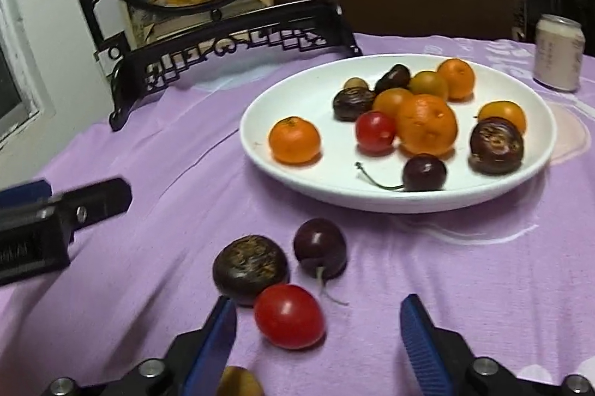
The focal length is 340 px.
whats closer to the camera the small yellow-brown fruit located at <241, 393> or the pale drink can
Answer in a sentence.
Answer: The small yellow-brown fruit is nearer.
The dark cherry: how wide (centimetres)? Tell me briefly.
Answer: 2.6 cm or so.
Distance from camera: which is greater, the red tomato or the dark wrinkled fruit located at <250, 267>? Answer in a sentence.
Answer: The dark wrinkled fruit sits farther back.
